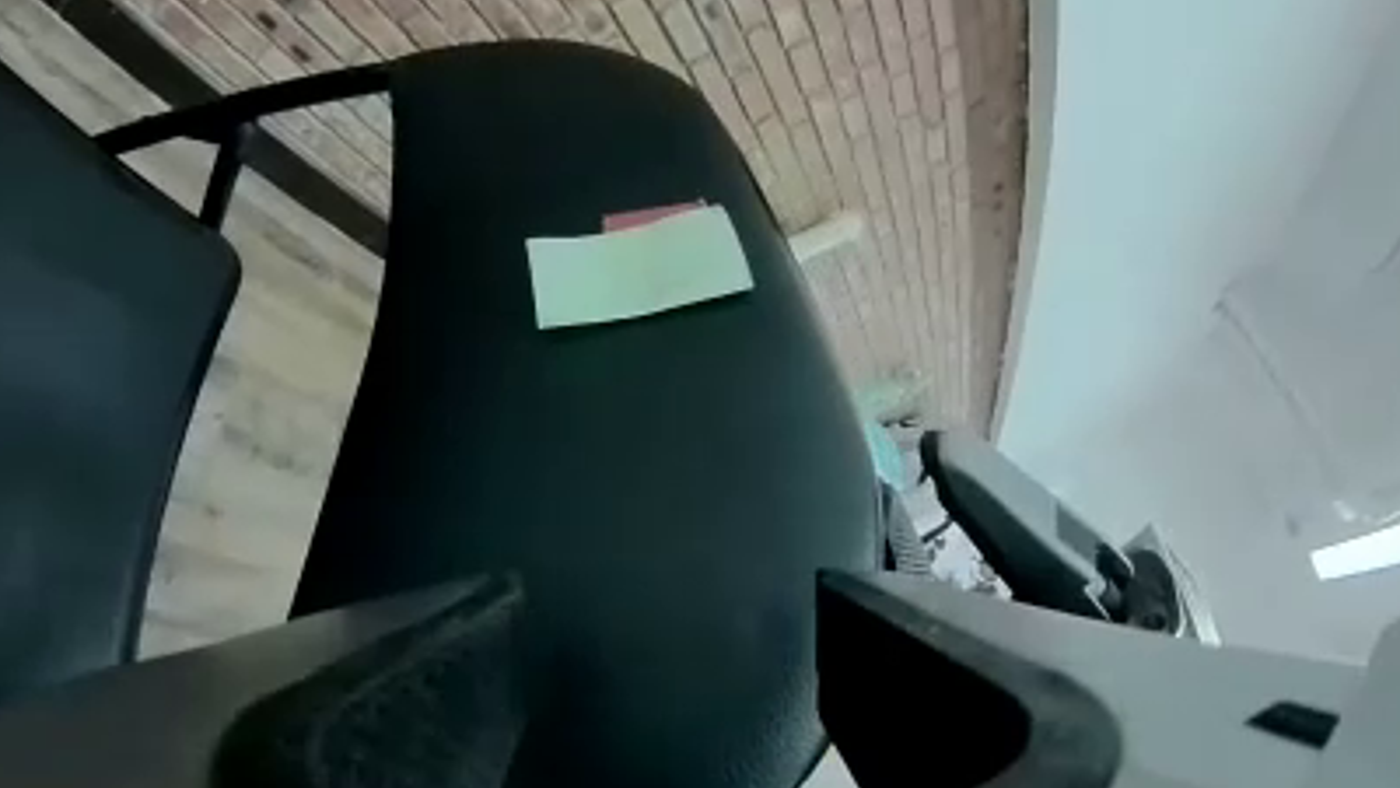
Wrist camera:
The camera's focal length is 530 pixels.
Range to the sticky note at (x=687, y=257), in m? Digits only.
0.185
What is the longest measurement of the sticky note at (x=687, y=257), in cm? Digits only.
7.4
